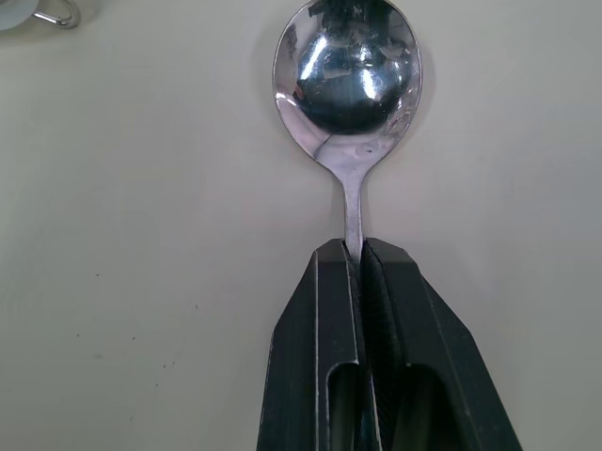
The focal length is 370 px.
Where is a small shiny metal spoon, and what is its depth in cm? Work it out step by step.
Position in the image: (348, 68)
Edges: (275, 97), (397, 143)
Apparent span = √((397 - 275)² + (143 - 97)²) = 130 px
Actual span ≈ 3.7 cm
Depth = focal length · actual span / apparent span = 370 · 3.7 / 130 = 10.5 cm
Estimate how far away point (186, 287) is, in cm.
10.4
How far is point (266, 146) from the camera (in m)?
0.113
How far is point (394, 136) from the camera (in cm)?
10.3
